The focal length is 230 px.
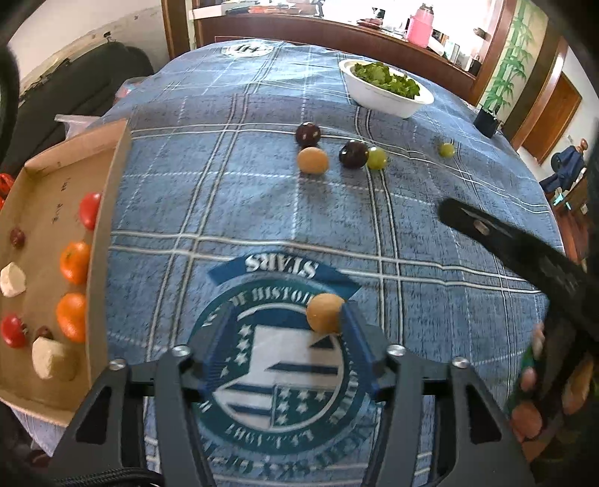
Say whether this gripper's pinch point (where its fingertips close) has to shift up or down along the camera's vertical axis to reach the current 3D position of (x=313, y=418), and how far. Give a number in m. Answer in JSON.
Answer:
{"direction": "down", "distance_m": 0.072}

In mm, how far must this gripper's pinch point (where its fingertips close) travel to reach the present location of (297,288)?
25

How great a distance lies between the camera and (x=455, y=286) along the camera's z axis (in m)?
0.16

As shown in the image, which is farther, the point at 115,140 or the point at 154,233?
the point at 115,140

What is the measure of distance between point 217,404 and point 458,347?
182 mm

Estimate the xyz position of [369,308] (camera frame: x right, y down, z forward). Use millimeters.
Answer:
(57, 44, 150)

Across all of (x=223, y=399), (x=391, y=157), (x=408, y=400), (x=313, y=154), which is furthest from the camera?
(x=391, y=157)

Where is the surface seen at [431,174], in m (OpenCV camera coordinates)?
(0.169, -0.084, 0.226)

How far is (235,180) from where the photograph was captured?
0.648ft

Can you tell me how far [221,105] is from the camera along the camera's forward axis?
247 millimetres

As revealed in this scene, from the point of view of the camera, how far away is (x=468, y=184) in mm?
230

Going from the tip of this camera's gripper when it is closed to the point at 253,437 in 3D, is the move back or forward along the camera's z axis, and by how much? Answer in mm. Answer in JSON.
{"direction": "back", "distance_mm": 26}

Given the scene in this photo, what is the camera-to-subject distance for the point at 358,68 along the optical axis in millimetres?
272

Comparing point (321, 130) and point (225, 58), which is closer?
point (321, 130)

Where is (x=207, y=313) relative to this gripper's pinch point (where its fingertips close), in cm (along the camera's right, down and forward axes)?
(-5.3, 1.0, 1.0)

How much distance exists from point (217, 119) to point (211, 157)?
2.99 inches

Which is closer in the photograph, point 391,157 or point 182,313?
point 182,313

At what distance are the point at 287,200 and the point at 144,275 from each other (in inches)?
5.10

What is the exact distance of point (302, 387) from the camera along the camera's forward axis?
12.3cm

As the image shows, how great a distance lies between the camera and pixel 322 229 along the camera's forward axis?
0.583 feet

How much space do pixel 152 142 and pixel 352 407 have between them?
0.33m

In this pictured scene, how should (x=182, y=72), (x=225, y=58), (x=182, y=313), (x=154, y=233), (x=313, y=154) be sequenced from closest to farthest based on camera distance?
1. (x=182, y=313)
2. (x=154, y=233)
3. (x=313, y=154)
4. (x=182, y=72)
5. (x=225, y=58)

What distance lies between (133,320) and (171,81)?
41.6 centimetres

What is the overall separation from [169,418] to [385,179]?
24.1cm

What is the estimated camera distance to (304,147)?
0.22 m

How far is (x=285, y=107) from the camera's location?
0.824 feet

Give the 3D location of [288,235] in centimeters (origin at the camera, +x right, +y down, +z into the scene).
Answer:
(0.0, -0.8, 17.3)
